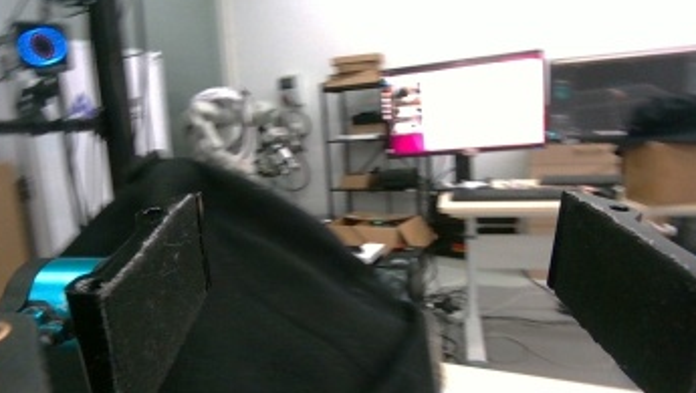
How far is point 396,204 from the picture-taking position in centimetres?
343.3

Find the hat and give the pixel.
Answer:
[299, 341]

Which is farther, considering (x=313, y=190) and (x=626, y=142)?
(x=313, y=190)

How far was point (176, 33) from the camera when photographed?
10.657 ft

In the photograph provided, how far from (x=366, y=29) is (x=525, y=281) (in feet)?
6.756

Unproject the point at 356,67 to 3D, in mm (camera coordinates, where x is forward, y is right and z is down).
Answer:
(3245, 56, -953)

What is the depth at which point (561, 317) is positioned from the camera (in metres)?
2.146

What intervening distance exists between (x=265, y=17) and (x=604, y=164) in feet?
8.809

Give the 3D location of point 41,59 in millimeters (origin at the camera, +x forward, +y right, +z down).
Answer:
(1135, -819, -366)

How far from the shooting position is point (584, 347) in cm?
186.9

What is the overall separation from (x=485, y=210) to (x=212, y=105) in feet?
7.151

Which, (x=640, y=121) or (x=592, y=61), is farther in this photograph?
(x=592, y=61)

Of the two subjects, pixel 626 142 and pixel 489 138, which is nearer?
pixel 626 142

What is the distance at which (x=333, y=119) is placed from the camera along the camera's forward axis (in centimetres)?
363.6

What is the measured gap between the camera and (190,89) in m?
3.386

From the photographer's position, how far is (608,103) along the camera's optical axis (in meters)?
1.676

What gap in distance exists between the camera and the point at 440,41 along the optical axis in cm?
303.4

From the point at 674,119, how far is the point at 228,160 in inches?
95.02
